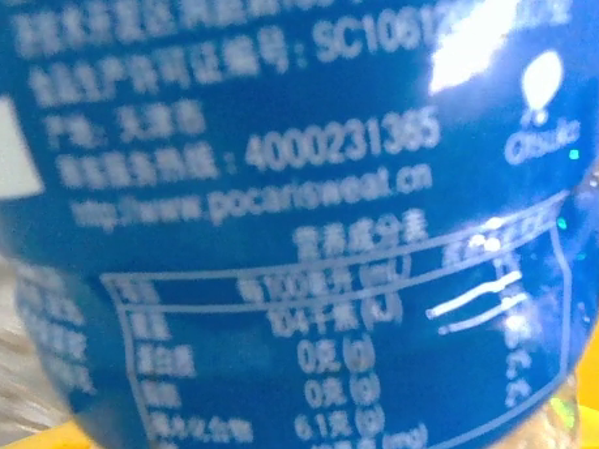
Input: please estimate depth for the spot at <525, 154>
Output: 5.3 cm
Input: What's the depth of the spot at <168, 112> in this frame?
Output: 4.6 cm
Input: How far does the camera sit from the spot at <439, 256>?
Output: 5.0 cm
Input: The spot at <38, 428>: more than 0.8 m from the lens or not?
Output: no
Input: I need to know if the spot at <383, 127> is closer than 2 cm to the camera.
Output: no
